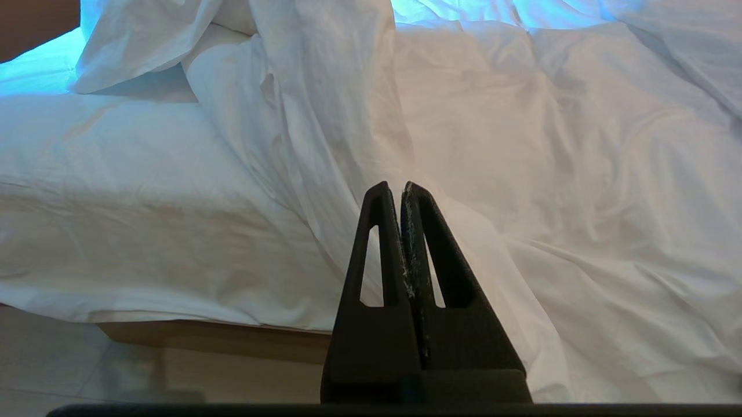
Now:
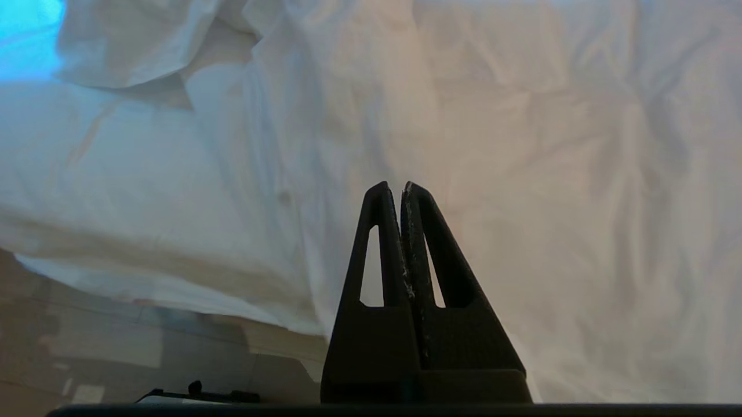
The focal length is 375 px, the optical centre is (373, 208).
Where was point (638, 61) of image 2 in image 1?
[539, 57]
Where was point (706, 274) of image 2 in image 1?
[625, 146]
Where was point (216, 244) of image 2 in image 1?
[198, 185]
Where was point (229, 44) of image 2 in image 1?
[227, 36]
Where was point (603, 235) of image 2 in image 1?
[537, 133]
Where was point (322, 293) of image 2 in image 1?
[299, 131]
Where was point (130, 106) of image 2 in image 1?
[133, 102]
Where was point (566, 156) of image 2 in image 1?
[496, 91]
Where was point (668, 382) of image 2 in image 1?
[626, 236]
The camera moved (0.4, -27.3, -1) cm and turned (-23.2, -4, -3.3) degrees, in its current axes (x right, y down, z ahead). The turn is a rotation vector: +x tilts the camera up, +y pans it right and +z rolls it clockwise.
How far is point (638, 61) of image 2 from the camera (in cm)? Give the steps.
Match in image 1: (539, 57)
Lens distortion: small
Corrected for the turn = (539, 57) rotated by (23.2, 4, 3.3) degrees = (648, -166)
Parallax in y = -166 - 61 = -227 px
Pixels from centre = -166 - 208 = -374 px
Depth = (focal length * move down - pixels from centre * move ahead) / parallax = (375 * (-27.3) - (-374) * (-1)) / (-227) = (-10237.5 - 374) / (-227) = -10611.5 / (-227) = 46.7 cm
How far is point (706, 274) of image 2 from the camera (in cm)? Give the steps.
Match in image 1: (625, 146)
Lens distortion: small
Corrected for the turn = (625, 146) rotated by (23.2, 4, 3.3) degrees = (721, -21)
Parallax in y = -21 - 274 = -295 px
Pixels from centre = -21 - 208 = -229 px
Depth = (focal length * move down - pixels from centre * move ahead) / parallax = (375 * (-27.3) - (-229) * (-1)) / (-295) = (-10237.5 - 229) / (-295) = -10466.5 / (-295) = 35.5 cm
